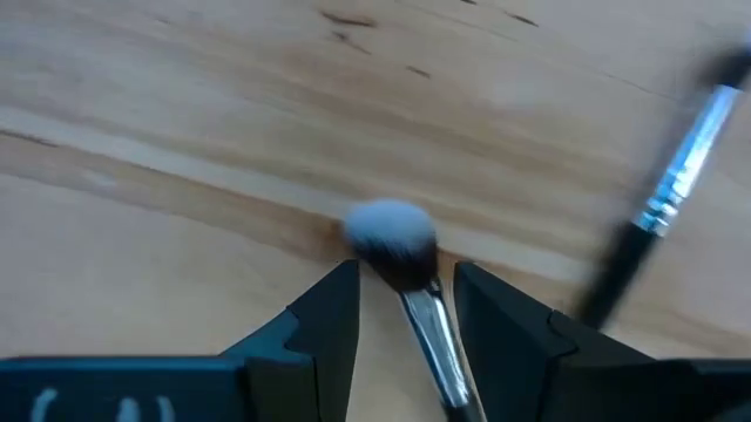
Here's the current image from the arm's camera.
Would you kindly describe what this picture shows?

Two black-handled brushes with shiny metal ferrules lie on a pale wooden surface, one of them between the dark fingers of a gripper.

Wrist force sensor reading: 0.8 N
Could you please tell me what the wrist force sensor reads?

0.8 N

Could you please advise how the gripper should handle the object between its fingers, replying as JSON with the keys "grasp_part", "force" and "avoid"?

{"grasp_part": "the handle or the metal ferrule", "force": "gentle but firm", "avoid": "squashing the soft bristles"}

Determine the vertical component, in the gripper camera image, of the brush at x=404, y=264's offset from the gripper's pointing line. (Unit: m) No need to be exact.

up by 0.01 meters

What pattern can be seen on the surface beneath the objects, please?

Wood grain with dark streaks

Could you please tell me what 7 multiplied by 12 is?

84

